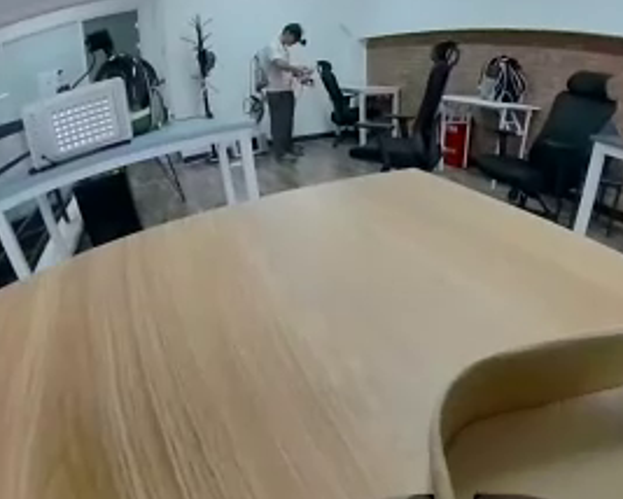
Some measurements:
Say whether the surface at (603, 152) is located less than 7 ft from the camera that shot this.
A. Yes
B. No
A. Yes
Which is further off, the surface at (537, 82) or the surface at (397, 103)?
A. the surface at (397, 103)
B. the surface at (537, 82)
A. the surface at (397, 103)
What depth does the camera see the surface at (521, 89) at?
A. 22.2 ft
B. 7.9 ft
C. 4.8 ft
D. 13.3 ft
B. 7.9 ft
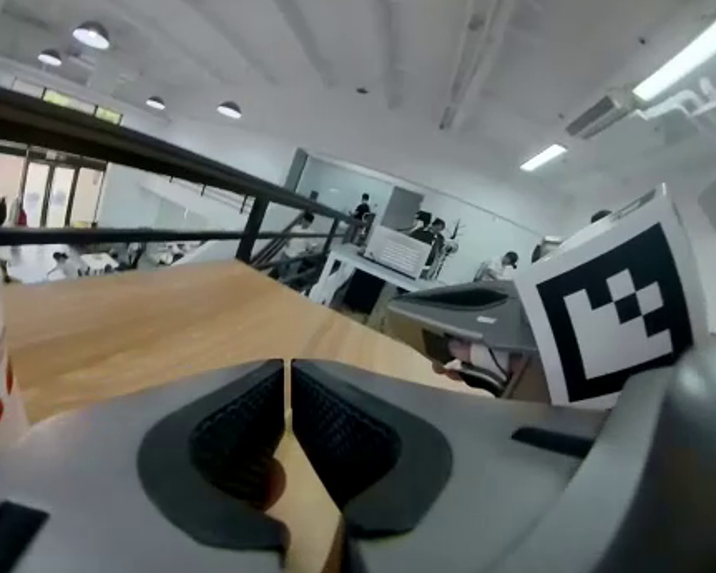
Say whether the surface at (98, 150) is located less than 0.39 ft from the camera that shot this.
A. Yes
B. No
B. No
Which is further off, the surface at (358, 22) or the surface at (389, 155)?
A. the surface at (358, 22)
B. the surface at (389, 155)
B. the surface at (389, 155)
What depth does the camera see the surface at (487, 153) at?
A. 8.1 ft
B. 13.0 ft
B. 13.0 ft
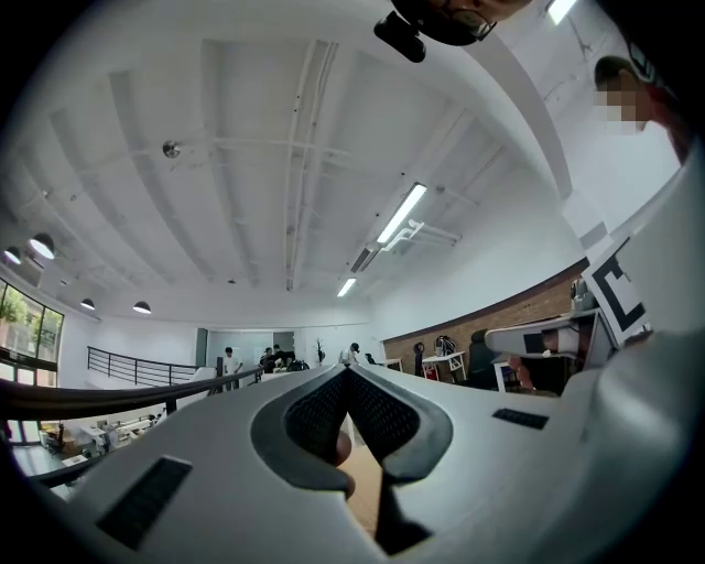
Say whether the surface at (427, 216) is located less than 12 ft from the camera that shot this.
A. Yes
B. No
A. Yes
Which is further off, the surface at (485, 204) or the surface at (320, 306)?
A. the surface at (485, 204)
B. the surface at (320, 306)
B. the surface at (320, 306)
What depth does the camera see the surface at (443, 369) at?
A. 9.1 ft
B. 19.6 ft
A. 9.1 ft
